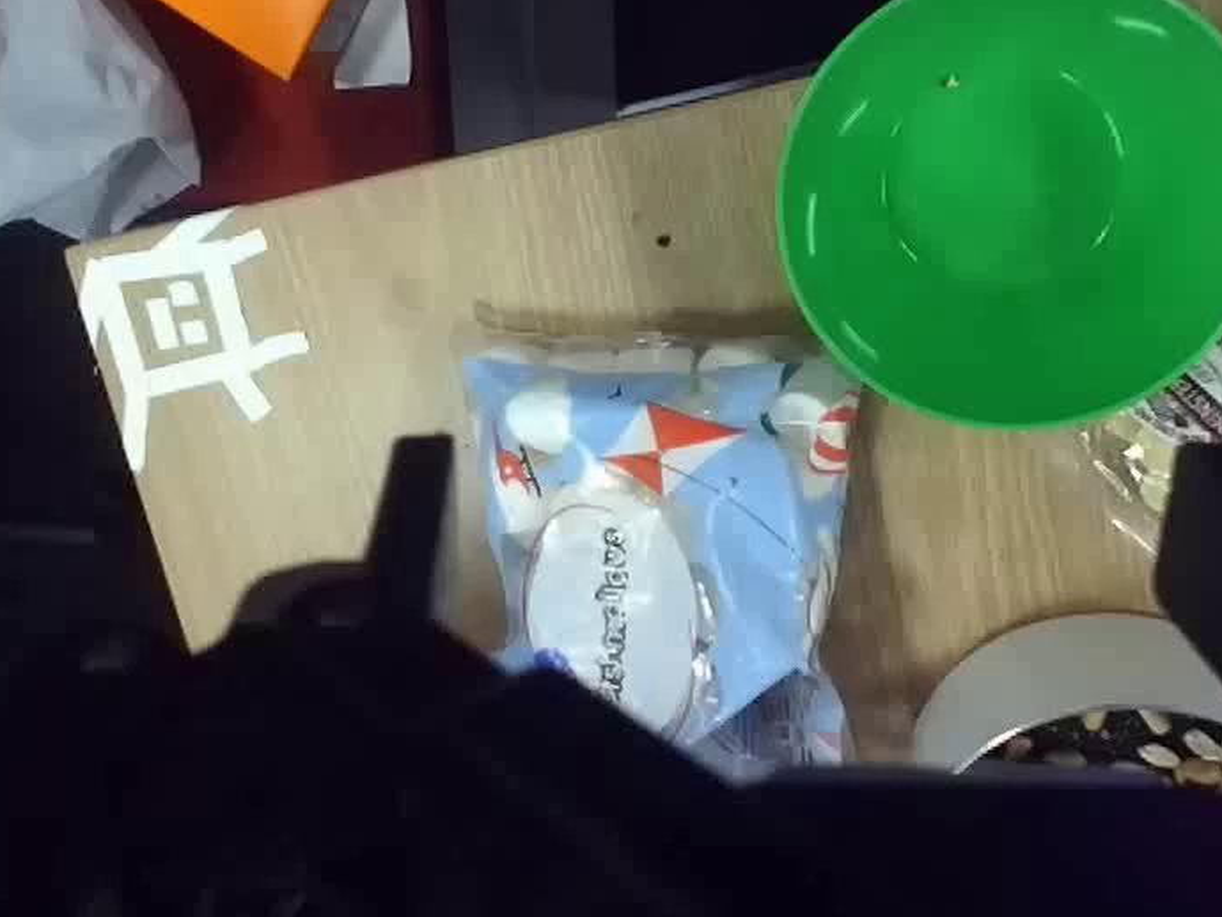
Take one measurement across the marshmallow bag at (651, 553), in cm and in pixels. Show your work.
True size ≈ 13.5 cm
Edges: (491, 547), (835, 561)
Size in pixels = √((835 − 491)² + (561 − 547)²) = 344 px
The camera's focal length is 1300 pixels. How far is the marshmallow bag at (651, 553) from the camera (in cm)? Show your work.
Depth = focal length × true size / size in pixels = 1300 × 13.5 / 344 = 51.0 cm
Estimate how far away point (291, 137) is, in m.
0.73
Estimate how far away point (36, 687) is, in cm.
10.2
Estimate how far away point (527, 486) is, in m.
0.51
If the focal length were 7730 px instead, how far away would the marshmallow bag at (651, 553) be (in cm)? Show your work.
Depth = focal length × true size / size in pixels = 7730 × 13.5 / 344 = 303.4 cm
